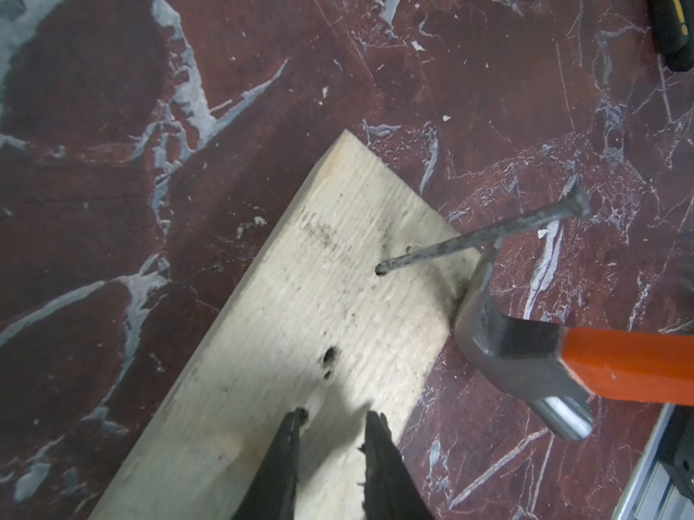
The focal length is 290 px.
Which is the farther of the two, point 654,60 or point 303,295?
point 654,60

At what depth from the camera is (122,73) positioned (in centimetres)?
11.1

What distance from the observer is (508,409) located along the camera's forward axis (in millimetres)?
191

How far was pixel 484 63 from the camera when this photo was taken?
0.188 metres

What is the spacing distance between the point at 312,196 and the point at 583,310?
22.6 cm

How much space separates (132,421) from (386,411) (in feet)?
0.327

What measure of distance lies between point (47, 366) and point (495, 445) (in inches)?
9.01

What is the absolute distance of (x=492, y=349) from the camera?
0.117 metres

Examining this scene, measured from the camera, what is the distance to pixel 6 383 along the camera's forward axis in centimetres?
9.6

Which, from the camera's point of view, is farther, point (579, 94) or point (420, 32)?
point (579, 94)

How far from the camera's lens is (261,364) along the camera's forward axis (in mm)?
94

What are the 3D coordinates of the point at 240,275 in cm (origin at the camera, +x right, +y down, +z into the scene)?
(-4.8, 0.6, 12.8)

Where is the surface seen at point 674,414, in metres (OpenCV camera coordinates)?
(0.275, 0.122, 0.263)

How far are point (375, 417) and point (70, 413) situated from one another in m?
0.113

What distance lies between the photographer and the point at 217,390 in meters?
0.088

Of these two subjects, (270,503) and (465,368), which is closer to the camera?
(270,503)

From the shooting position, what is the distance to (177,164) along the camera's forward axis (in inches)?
4.66
